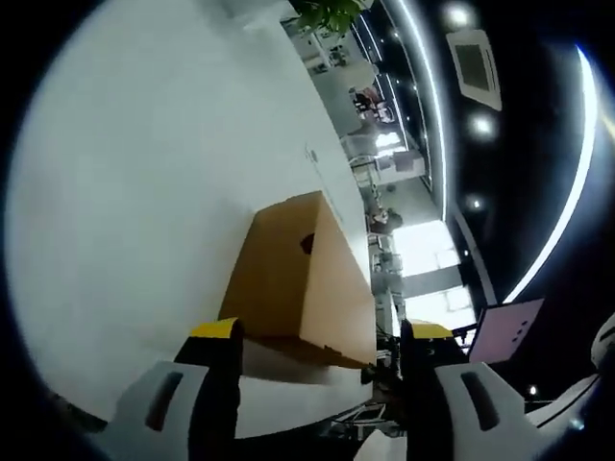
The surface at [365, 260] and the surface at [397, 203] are 214.5 in apart.
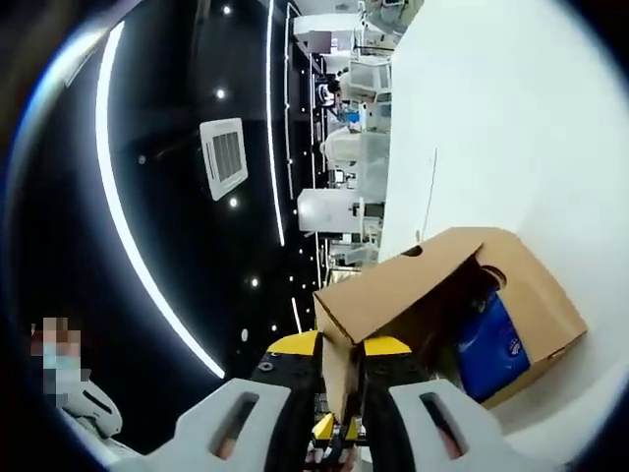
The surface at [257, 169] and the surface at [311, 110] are 143.7 in apart.
